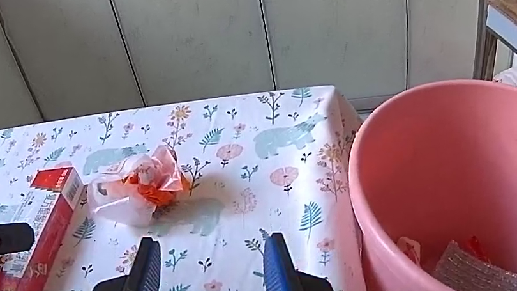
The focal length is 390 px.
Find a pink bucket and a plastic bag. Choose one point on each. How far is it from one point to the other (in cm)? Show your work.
Pink bucket: at (449, 160), depth ≈ 31.0 cm
Plastic bag: at (126, 196), depth ≈ 28.9 cm
Gap in the image plane ≈ 28.0 cm
Depth gap = 31.0 - 28.9 = 2.1 cm
Distance = √(gap in the image plane² + depth gap²) = √(28.0² + 2.1²) = 28.1 cm
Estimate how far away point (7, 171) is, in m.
0.40
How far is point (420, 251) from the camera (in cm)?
35.6
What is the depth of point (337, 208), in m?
0.25
